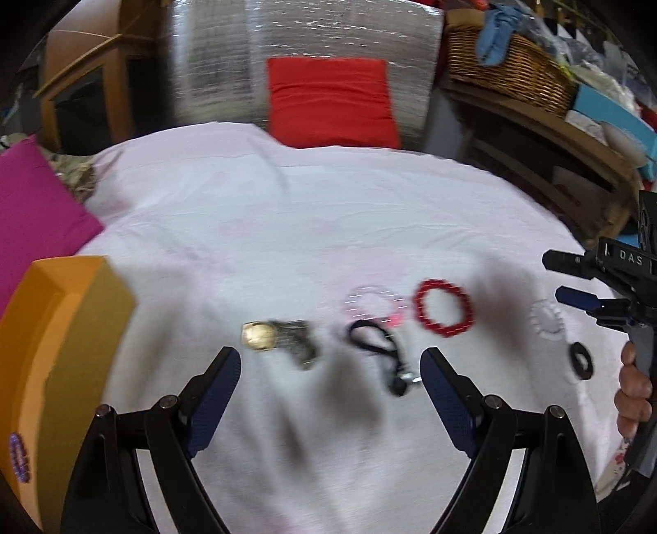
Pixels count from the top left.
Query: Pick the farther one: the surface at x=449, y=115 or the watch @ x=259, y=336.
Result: surface at x=449, y=115
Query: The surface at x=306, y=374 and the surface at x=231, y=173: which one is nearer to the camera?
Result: surface at x=306, y=374
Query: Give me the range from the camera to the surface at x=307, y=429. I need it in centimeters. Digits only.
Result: 14.4
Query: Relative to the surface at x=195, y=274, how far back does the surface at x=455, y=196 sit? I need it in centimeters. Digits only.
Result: 15.6
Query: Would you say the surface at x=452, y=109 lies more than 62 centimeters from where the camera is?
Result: Yep
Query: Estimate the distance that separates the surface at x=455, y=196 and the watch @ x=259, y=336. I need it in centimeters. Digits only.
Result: 38.6
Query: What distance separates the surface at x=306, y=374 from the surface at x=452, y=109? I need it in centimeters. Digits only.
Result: 116.3
